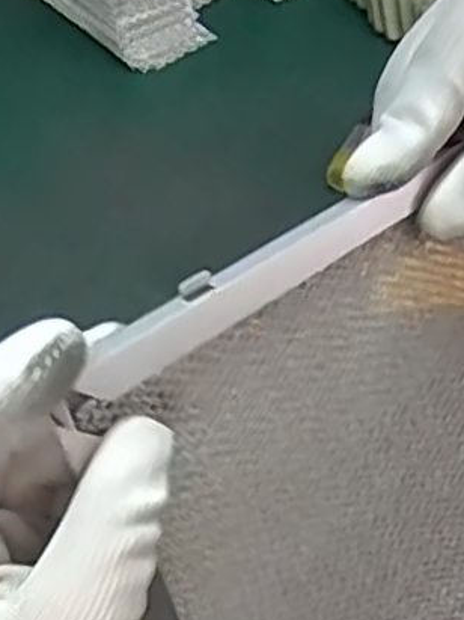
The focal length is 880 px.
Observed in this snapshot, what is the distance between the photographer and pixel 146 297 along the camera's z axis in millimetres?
537

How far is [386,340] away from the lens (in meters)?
0.291

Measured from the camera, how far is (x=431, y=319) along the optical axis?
0.301m

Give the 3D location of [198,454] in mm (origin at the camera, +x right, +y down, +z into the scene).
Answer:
(-10, 42, 250)

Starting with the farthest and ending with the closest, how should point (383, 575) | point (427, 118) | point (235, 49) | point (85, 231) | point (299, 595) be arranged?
point (235, 49)
point (85, 231)
point (383, 575)
point (299, 595)
point (427, 118)

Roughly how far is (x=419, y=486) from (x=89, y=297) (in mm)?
277

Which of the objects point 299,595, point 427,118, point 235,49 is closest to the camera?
point 427,118

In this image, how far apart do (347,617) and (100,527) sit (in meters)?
0.158

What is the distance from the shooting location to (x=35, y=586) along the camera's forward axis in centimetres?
19.8

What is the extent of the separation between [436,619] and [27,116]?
447mm

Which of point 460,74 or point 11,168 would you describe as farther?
point 11,168

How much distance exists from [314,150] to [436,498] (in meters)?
0.315

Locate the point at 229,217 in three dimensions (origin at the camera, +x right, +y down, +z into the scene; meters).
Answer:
(-0.002, -0.057, 0.561)

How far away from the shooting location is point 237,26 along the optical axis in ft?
2.332

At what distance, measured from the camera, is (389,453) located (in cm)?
30.8

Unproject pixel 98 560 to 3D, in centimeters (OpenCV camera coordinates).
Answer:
(-3.2, 5.9, 20.3)

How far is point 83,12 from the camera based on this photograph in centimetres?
68.5

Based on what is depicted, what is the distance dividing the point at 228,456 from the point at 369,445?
0.209 ft

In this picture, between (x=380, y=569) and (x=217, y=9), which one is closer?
(x=380, y=569)

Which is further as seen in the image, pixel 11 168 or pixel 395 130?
pixel 11 168

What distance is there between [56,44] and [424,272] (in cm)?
50.6

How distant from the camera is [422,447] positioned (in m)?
0.320

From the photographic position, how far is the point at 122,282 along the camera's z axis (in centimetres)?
54.4
